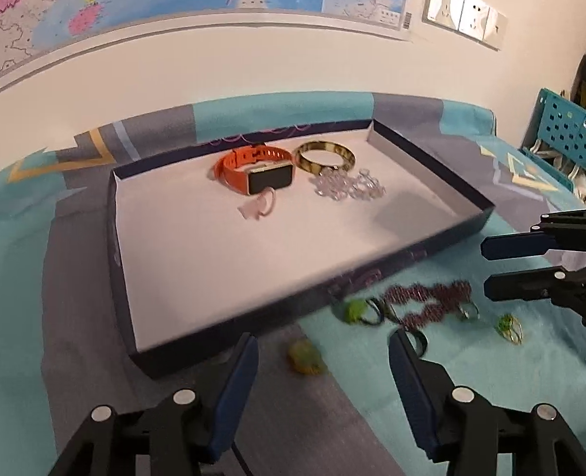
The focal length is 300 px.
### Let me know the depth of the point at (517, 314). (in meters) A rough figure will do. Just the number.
0.18

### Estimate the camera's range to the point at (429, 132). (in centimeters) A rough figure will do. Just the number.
48

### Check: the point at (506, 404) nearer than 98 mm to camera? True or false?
false

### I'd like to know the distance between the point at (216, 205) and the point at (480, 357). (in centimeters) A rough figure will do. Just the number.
23

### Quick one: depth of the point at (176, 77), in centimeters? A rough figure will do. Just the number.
29

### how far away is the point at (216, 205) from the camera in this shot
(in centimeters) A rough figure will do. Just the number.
24

